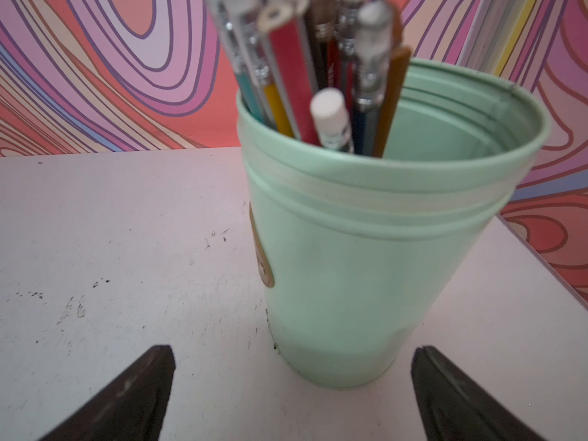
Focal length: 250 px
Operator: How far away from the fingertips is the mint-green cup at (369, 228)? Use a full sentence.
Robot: The gap between the jaw tips and the mint-green cup at (369, 228) is about 2.3 in.
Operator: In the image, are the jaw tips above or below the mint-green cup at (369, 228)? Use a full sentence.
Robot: The jaw tips appear below the mint-green cup at (369, 228) in the image.
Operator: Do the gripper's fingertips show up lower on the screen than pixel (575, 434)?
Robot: No.
